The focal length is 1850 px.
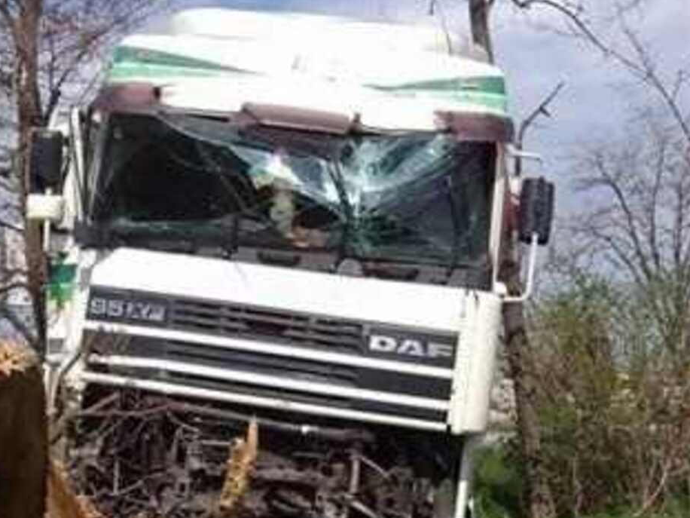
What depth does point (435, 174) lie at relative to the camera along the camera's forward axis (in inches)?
459

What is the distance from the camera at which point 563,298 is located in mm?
18692

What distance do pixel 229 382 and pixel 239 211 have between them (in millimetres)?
1108

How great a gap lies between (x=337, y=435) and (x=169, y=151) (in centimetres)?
207

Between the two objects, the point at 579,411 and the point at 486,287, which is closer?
the point at 486,287

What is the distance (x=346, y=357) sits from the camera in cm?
1116

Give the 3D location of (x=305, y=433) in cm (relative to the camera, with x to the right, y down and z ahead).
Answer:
(-24, 105, 1119)

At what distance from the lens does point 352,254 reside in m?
11.5

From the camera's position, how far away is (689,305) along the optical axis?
57.0 ft

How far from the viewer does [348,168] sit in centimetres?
1154

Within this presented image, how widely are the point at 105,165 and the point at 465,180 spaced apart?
7.49 feet

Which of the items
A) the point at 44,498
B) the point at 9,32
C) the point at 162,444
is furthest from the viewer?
the point at 9,32

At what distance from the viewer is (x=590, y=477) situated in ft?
57.8

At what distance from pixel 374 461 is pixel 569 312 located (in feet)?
24.2

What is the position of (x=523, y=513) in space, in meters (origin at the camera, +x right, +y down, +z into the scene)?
(1.74, 2.48, 18.15)

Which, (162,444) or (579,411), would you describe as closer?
(162,444)

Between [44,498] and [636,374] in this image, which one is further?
[636,374]

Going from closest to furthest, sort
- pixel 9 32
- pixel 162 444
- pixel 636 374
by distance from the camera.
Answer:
pixel 162 444
pixel 636 374
pixel 9 32

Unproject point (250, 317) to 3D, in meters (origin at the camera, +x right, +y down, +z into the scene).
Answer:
(-0.57, 0.35, 11.21)

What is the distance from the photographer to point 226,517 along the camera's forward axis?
9.90 m

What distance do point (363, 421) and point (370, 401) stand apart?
0.16 metres

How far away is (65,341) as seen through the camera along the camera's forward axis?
1148cm

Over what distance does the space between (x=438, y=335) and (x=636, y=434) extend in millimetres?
5545
